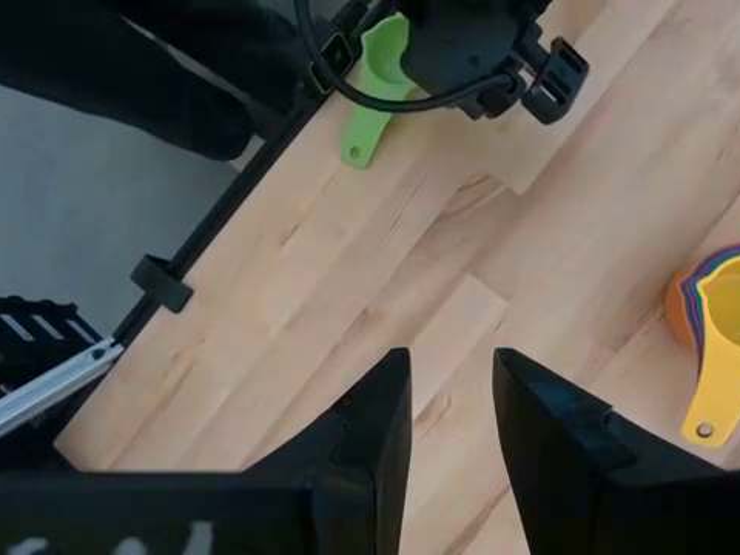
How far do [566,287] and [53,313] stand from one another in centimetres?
60.8

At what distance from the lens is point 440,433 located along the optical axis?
1.356ft

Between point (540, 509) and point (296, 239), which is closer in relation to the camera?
point (540, 509)

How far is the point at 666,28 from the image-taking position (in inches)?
16.11

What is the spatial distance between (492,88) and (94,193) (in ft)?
4.228

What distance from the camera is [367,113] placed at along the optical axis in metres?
0.438

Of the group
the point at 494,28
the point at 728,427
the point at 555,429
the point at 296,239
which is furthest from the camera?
the point at 296,239

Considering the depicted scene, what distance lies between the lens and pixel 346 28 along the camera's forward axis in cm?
43.0

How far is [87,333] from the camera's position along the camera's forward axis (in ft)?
2.188

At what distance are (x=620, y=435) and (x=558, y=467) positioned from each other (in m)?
0.011

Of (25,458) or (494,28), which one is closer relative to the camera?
(494,28)

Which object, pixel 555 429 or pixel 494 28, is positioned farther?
pixel 494 28

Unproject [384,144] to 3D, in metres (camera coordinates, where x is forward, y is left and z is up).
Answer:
(0.449, -0.014, 0.118)

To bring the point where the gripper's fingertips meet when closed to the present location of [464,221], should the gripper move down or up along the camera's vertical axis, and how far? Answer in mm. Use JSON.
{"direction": "up", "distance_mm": 67}

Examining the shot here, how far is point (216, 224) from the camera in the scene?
471mm

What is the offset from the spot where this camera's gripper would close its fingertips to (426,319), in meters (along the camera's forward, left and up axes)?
(0.317, -0.029, -0.017)

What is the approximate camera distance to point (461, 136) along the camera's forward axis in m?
0.435

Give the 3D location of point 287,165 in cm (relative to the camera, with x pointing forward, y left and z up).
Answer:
(46.4, 7.3, 10.1)

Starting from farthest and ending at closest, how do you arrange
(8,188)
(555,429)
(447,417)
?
1. (8,188)
2. (447,417)
3. (555,429)

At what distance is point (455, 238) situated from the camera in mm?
427

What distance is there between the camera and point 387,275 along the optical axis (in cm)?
43.6

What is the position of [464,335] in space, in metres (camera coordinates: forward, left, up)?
(0.417, -0.079, -0.048)

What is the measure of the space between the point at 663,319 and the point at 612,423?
0.374 meters

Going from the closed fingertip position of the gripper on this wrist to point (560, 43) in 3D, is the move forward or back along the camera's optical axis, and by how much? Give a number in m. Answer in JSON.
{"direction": "forward", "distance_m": 0.228}

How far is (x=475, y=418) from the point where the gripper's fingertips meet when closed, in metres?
0.323

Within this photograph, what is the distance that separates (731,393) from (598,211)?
167 millimetres

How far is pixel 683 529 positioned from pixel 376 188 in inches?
16.30
